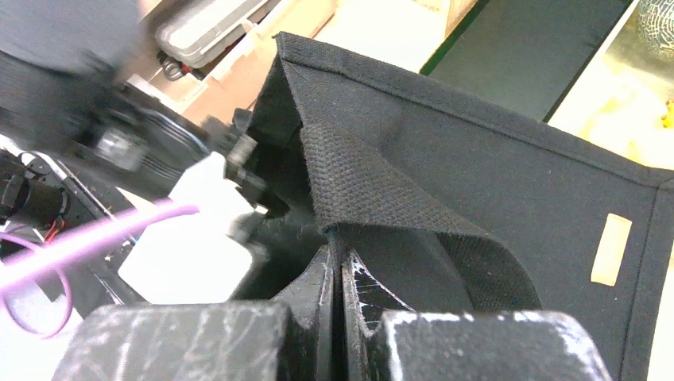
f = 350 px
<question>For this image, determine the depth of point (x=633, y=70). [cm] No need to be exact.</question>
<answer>43 cm</answer>
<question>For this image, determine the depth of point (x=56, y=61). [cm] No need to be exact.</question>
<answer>12 cm</answer>
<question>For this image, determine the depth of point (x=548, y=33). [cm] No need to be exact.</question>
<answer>48 cm</answer>
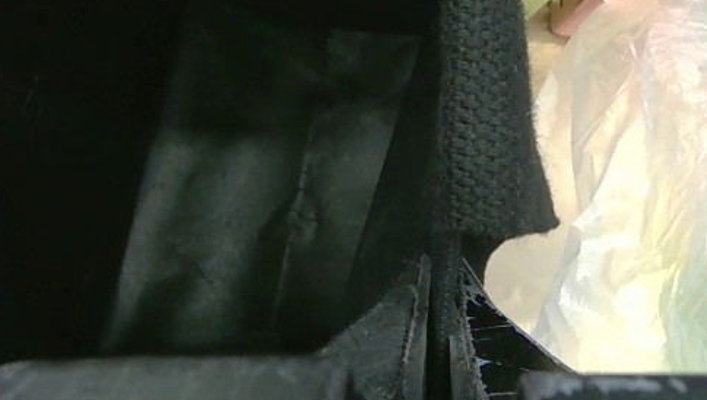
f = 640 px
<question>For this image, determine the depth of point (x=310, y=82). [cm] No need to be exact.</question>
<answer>41 cm</answer>
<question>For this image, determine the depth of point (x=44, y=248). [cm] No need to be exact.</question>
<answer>32 cm</answer>
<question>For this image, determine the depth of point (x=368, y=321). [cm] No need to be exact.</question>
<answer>10 cm</answer>
